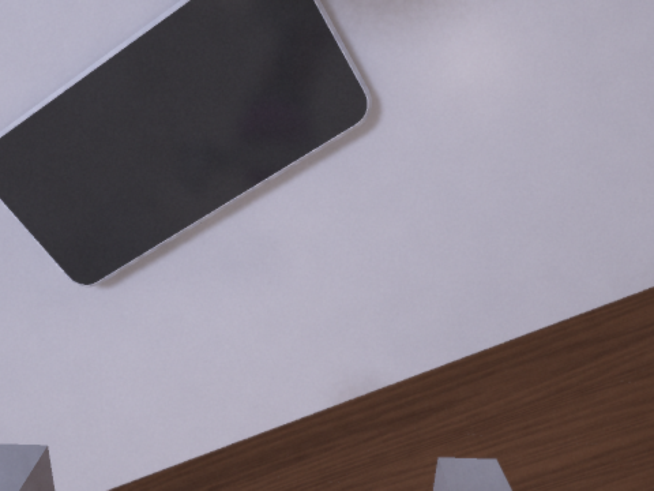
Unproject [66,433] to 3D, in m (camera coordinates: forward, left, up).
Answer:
(0.277, 0.141, -0.101)

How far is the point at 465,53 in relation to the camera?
0.699ft

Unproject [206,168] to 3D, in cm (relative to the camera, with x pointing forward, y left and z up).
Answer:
(21.6, 5.0, 3.2)

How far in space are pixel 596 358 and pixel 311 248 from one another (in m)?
0.956

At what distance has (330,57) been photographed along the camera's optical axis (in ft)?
0.663

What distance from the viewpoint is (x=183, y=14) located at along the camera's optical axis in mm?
192

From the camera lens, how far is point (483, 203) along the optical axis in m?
0.239

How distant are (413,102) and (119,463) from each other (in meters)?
0.243

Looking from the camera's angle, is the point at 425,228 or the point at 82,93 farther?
the point at 425,228

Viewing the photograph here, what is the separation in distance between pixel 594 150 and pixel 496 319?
0.087 metres

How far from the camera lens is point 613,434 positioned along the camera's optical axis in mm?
1106

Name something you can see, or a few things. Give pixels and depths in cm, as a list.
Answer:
- phone (173, 130): 20.9 cm

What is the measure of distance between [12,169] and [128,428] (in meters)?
0.148

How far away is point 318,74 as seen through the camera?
204mm

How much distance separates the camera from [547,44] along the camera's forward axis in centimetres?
21.4

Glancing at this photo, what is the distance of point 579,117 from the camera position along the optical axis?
226 mm
